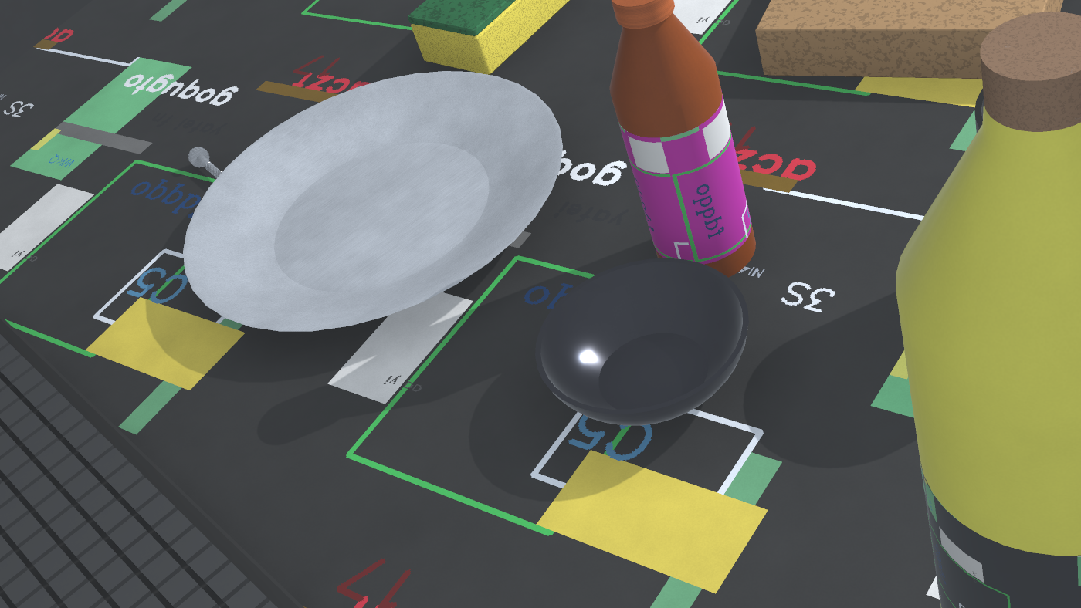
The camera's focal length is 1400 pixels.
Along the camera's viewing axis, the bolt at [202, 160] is 101.4 centimeters out.
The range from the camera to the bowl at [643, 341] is 76.4 centimeters.
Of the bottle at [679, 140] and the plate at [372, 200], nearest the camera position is the bottle.
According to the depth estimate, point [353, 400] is 79.9 centimeters from the camera.
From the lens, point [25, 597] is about 73.2 centimeters away.
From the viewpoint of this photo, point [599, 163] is 89.9 centimeters away.
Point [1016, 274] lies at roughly 37.3 centimeters from the camera.
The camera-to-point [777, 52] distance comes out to 90.2 centimeters.
